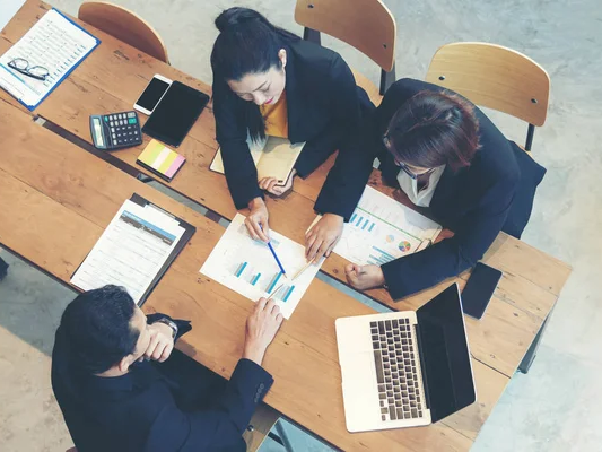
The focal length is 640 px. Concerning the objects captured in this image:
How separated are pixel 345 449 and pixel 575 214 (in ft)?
5.73

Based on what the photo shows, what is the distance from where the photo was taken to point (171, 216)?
2.10 meters

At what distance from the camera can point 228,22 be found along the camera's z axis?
1.77 m

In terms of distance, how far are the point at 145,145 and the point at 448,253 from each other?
1081mm

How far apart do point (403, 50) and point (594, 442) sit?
202 cm

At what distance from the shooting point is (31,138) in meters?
2.21

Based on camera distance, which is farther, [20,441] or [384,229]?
[20,441]

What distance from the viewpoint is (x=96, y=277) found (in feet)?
6.63

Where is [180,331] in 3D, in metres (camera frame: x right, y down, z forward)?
(-0.36, 0.31, 1.89)

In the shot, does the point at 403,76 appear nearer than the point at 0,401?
No

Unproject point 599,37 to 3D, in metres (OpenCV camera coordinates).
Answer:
(1.53, -0.97, 3.28)

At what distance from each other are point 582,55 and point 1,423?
3.21m

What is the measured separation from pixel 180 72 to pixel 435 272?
1.15 meters

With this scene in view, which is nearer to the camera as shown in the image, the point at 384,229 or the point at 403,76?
the point at 384,229

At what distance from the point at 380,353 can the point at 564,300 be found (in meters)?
1.28

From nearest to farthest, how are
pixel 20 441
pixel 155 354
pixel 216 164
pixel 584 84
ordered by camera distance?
pixel 155 354
pixel 216 164
pixel 20 441
pixel 584 84

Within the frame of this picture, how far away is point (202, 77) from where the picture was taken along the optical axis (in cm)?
328

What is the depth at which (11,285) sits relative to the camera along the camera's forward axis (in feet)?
9.41

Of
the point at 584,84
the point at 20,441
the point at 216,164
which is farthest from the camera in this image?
the point at 584,84

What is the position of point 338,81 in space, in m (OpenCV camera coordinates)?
(0.12, -0.47, 2.07)

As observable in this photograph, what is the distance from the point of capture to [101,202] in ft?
6.95

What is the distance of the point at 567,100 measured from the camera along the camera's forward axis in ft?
10.3

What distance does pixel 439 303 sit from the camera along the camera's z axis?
5.91 feet
